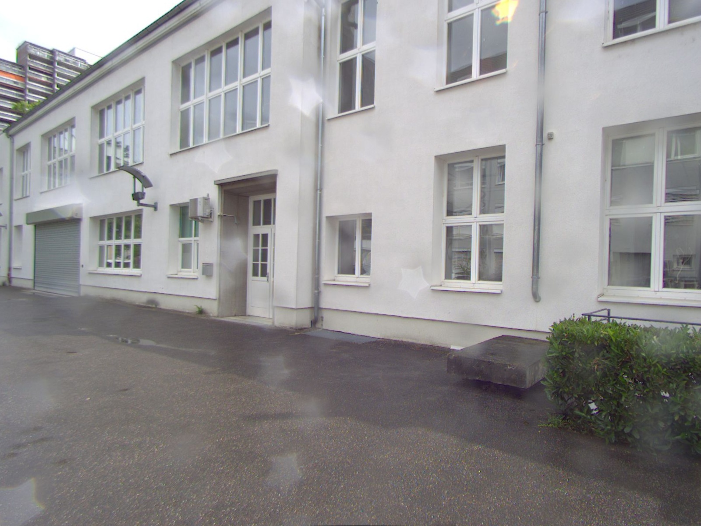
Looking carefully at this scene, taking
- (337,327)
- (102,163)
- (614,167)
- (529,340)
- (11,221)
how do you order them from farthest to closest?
1. (11,221)
2. (102,163)
3. (337,327)
4. (614,167)
5. (529,340)

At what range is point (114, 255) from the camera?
55.3 ft

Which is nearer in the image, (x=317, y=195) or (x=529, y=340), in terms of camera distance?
(x=529, y=340)

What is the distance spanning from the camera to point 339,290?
958 cm

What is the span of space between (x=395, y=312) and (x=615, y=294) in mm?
3810

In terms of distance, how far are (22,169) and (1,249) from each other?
191 inches

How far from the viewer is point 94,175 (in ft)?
56.5

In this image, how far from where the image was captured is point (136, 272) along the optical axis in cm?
1475

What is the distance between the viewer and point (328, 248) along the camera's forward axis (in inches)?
395

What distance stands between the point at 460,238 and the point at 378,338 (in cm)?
270

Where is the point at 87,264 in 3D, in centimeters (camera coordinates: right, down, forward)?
(-1063, 8, 1773)

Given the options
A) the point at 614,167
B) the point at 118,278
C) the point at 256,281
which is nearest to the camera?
the point at 614,167

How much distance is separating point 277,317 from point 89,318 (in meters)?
4.79

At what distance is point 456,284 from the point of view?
318 inches

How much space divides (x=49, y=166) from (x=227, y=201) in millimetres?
15403

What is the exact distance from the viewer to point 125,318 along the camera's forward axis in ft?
35.4

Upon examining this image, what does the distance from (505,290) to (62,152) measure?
2151 cm

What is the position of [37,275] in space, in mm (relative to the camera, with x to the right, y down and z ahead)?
(-15591, 622, 21896)

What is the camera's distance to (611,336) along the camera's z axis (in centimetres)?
364

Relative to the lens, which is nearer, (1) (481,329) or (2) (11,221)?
(1) (481,329)

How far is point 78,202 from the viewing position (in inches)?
716

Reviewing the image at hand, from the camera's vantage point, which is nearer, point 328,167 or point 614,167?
point 614,167

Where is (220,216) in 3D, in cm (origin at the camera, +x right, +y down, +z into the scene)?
(-348, -119, 1168)
